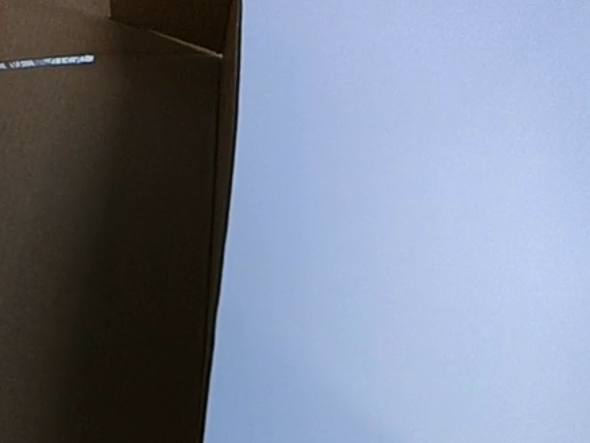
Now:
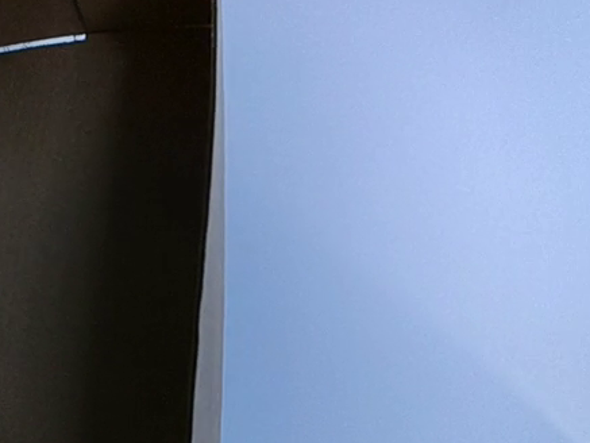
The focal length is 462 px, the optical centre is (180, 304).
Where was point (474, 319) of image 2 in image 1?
[416, 413]
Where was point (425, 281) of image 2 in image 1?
[369, 376]
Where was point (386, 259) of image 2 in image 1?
[331, 354]
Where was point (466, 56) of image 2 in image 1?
[427, 151]
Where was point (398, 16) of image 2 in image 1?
[364, 108]
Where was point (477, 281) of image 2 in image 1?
[421, 376]
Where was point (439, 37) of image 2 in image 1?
[402, 130]
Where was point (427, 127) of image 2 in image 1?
[382, 222]
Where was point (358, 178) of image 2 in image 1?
[308, 272]
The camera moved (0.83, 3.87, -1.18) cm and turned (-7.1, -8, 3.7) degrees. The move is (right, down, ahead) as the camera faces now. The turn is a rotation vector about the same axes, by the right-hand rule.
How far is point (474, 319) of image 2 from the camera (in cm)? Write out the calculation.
In image 1: (416, 413)
Lens distortion: too large to triangulate
Depth by eye ≈ 55.2 cm
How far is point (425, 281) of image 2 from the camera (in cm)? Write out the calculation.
In image 1: (369, 376)
Lens distortion: too large to triangulate
Depth by eye ≈ 56.5 cm
